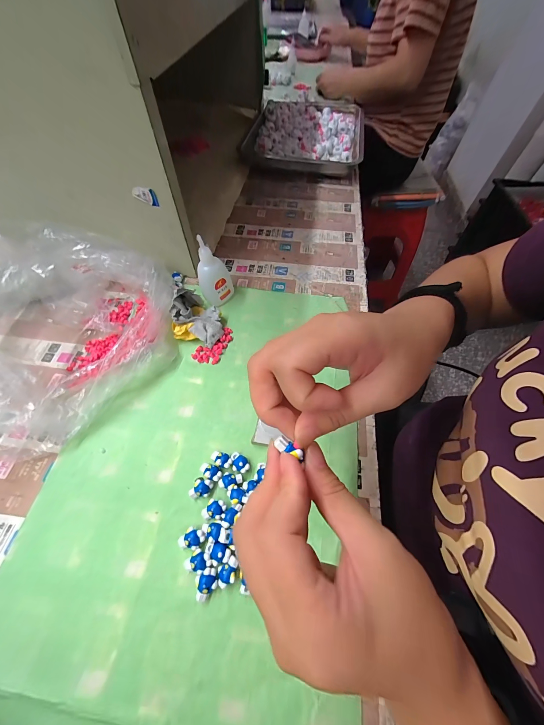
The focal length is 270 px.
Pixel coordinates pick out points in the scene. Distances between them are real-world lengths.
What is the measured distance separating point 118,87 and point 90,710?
483 mm

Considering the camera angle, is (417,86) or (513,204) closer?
(417,86)

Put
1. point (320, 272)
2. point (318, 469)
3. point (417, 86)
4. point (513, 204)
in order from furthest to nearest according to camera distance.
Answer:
point (513, 204)
point (417, 86)
point (320, 272)
point (318, 469)

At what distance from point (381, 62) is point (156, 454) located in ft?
2.716

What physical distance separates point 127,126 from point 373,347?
323 millimetres

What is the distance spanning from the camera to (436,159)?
4.038ft

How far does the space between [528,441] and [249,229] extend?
0.461m

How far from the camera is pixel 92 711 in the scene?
183 millimetres

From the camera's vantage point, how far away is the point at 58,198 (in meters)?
0.333

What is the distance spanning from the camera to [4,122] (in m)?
0.277

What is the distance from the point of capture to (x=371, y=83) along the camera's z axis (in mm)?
588

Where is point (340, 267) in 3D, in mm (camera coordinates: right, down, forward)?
(106, -148, 417)

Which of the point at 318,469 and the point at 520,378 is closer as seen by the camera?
the point at 318,469

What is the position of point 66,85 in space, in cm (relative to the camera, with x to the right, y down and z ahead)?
(-18.8, -25.4, 24.6)

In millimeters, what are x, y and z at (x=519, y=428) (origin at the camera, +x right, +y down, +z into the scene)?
(147, 39, 159)

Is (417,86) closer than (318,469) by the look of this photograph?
No

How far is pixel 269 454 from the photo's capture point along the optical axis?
0.498 feet

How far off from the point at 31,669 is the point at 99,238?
421 mm

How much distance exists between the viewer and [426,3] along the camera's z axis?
17.31 inches

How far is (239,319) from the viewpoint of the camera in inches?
14.47

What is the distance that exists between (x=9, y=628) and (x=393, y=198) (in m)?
1.061

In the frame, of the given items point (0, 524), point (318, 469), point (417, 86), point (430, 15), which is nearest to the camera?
point (318, 469)

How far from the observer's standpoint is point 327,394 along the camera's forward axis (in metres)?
0.133
